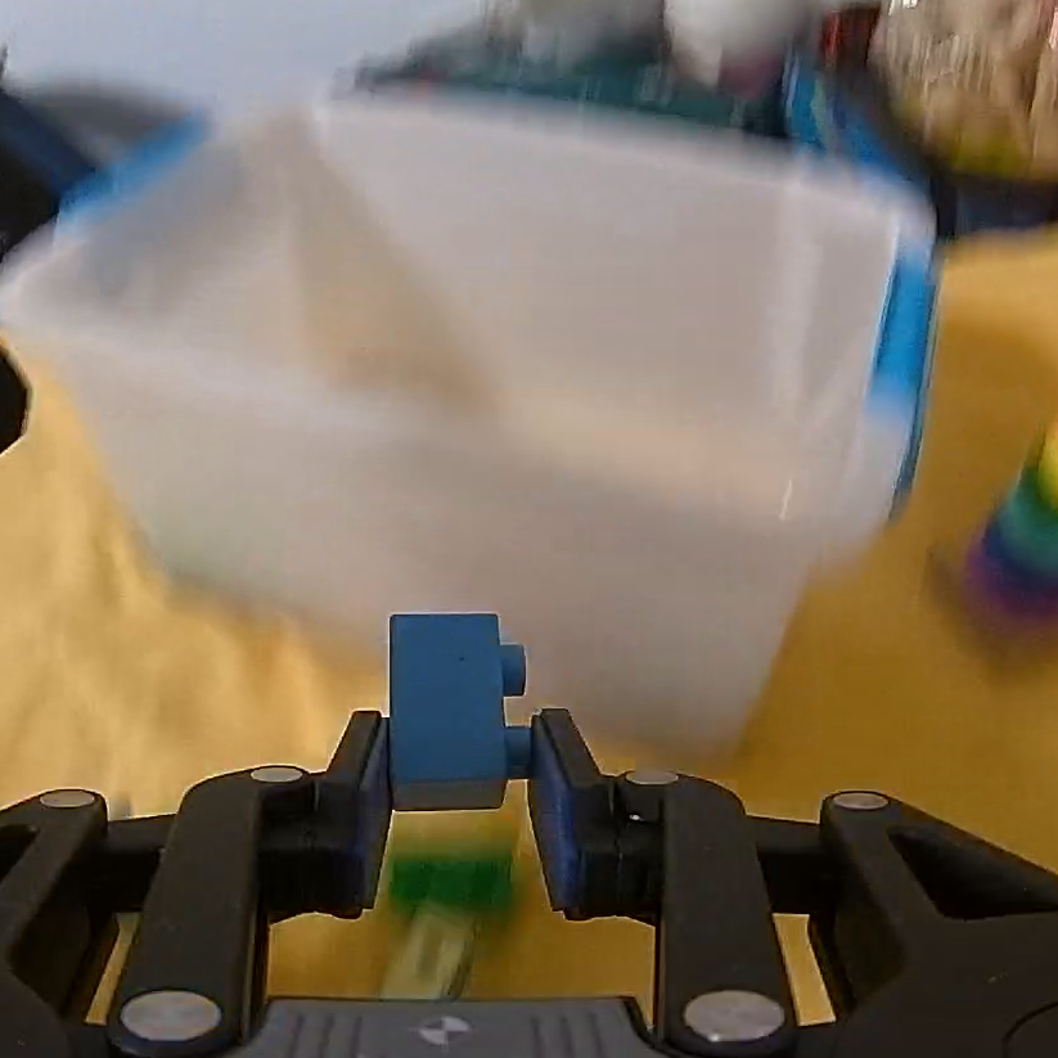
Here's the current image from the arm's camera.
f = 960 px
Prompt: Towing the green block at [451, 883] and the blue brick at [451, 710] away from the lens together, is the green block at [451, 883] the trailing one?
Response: no

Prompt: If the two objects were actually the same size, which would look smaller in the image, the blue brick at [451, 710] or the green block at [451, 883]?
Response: the green block

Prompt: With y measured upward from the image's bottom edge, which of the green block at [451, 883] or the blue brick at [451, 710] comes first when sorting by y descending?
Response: the blue brick

